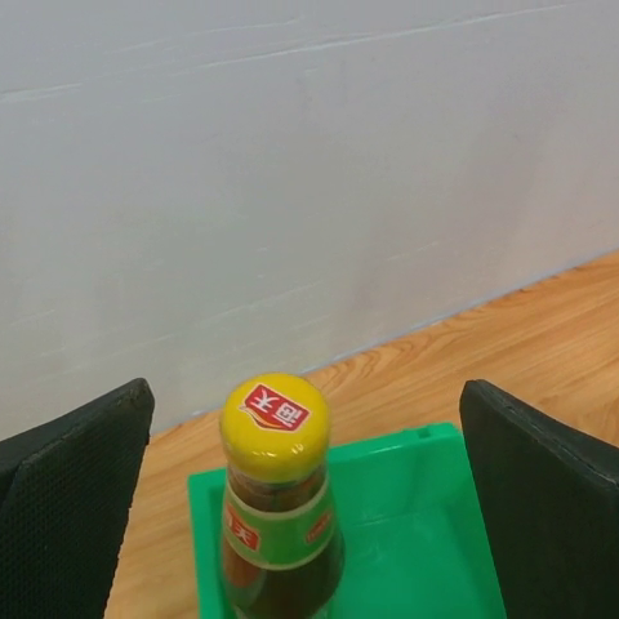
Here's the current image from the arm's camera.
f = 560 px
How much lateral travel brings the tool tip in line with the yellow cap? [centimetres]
Left 0.9 cm
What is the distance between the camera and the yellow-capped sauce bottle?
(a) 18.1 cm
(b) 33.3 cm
(a)
